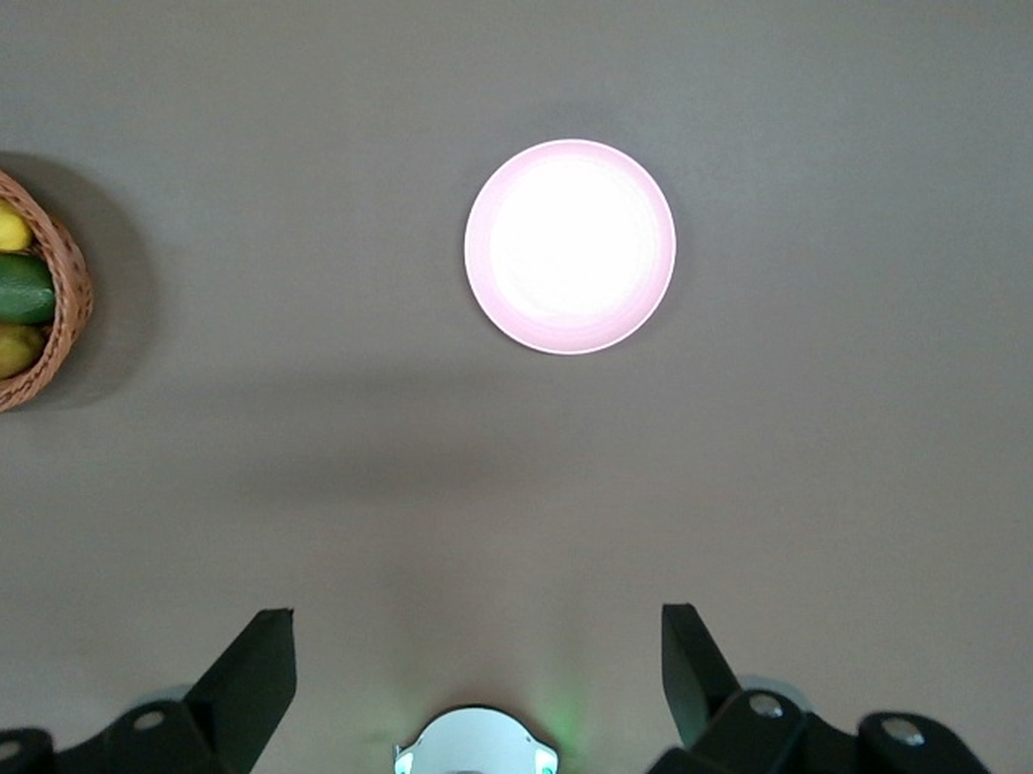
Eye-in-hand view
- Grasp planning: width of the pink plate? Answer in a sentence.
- The estimated width of the pink plate is 19.8 cm.
